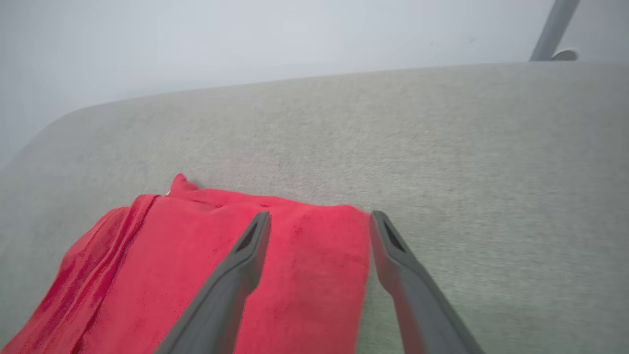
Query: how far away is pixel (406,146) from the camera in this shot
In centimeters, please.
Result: 22.2cm, roughly.
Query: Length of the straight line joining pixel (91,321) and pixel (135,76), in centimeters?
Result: They're about 62.4cm apart.
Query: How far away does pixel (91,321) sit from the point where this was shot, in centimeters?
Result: It's roughly 15.3cm from the lens.
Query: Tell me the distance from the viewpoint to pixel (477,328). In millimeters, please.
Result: That's 136mm.
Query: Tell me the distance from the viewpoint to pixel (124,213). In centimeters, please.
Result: 20.4cm or so.
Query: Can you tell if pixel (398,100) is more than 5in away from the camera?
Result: yes
